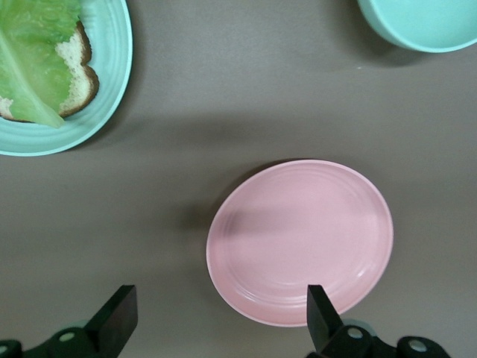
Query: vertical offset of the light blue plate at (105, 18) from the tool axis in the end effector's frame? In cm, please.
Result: Move the gripper 19.0 cm up.
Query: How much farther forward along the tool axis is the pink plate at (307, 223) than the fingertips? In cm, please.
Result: 15.3 cm.
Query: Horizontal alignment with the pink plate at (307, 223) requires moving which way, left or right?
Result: Pretty sure it's right.
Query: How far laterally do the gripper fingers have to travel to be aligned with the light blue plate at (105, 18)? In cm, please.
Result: 10.1 cm left, approximately.
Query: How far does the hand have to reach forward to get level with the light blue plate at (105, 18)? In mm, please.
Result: Approx. 88 mm.
